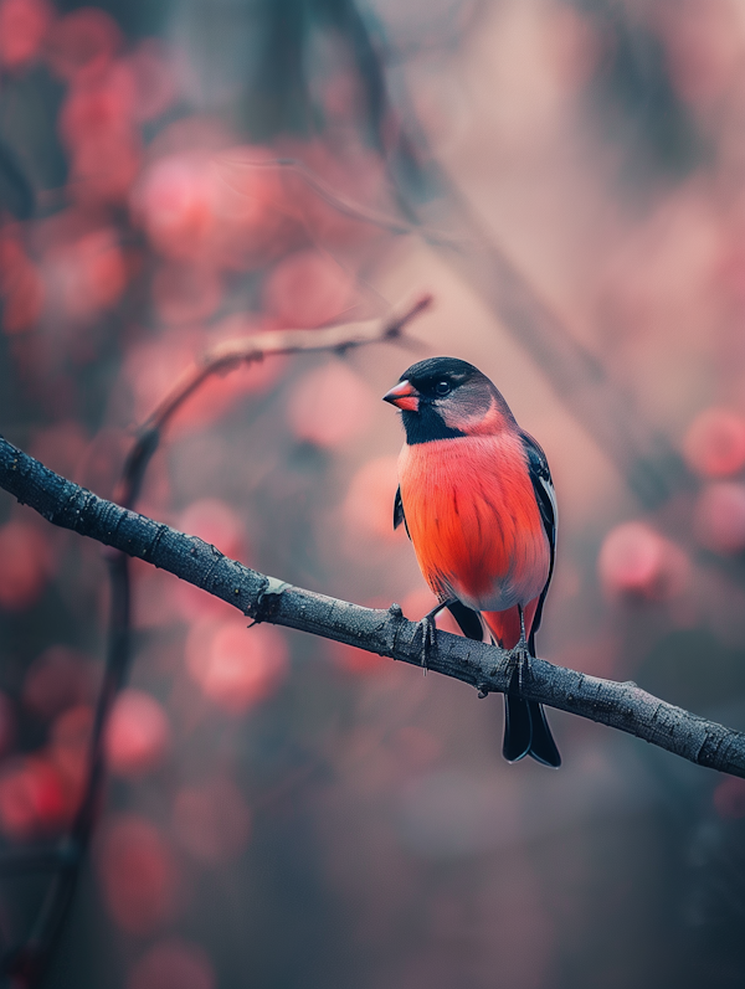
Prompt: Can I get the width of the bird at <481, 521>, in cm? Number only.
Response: 5.2

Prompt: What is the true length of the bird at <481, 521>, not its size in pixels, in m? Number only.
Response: 0.143

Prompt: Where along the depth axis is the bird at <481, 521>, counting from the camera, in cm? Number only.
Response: 26.1

